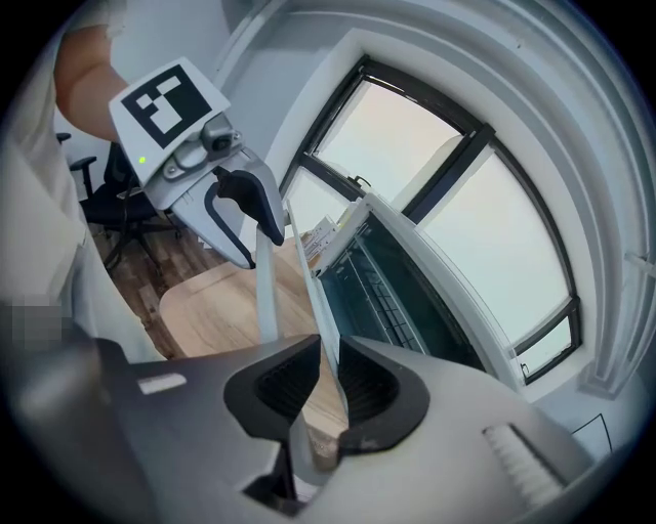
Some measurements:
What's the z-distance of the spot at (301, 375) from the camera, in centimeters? The range from the camera to the spot at (301, 375) is 7.6 centimeters.
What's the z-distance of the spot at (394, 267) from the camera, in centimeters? Looking through the camera, the spot at (394, 267) is about 23.1 centimeters away.
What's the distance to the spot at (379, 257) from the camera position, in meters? The camera sees the spot at (379, 257) at a depth of 0.258 meters.
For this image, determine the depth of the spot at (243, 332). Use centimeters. The camera is separated from the spot at (243, 332) by 23.6 centimeters.
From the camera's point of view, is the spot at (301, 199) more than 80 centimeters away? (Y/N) Y
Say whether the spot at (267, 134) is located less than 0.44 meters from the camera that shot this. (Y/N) N
